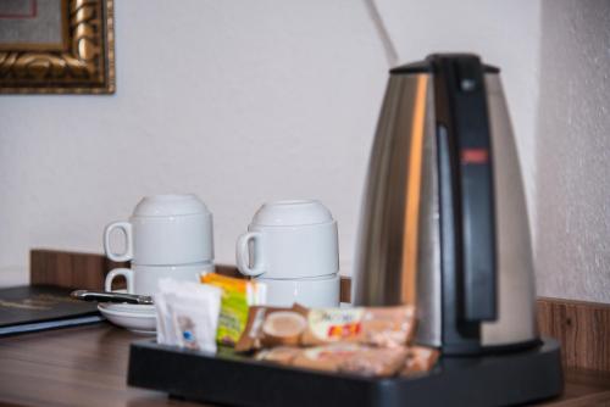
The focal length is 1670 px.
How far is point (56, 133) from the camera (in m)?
2.12
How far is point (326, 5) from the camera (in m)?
1.95
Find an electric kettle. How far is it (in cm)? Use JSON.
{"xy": [448, 210], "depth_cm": 118.2}
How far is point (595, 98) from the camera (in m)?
1.58
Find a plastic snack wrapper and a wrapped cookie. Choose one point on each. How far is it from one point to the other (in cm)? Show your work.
Plastic snack wrapper: at (327, 327), depth ~ 118.9 cm
Wrapped cookie: at (340, 358), depth ~ 115.2 cm
Difference in the image plane ~ 2.1 cm
Depth difference = 118.9 - 115.2 = 3.7 cm
Total distance = sqrt(difference in the image plane**2 + depth difference**2) = sqrt(2.1**2 + 3.7**2) = 4.3 cm
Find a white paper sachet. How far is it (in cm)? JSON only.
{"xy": [188, 314], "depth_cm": 124.4}
